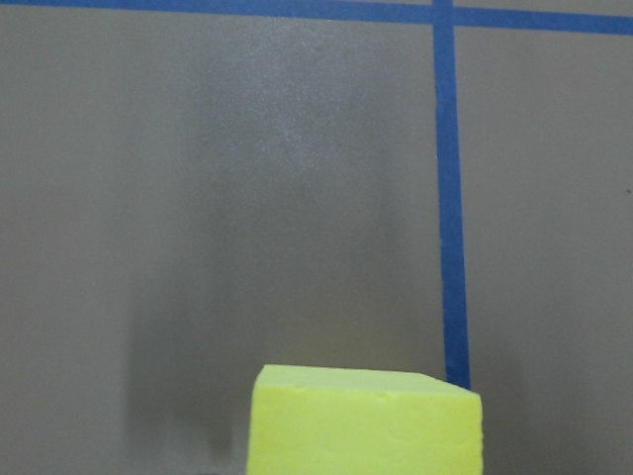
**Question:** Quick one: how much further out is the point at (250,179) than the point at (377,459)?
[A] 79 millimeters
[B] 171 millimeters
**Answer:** [A]

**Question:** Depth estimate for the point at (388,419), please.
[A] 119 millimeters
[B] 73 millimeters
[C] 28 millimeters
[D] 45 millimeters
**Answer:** [A]

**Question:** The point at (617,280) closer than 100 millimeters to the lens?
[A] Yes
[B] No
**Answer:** [B]

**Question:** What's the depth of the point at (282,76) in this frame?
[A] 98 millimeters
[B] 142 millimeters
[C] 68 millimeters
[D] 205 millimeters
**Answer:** [D]

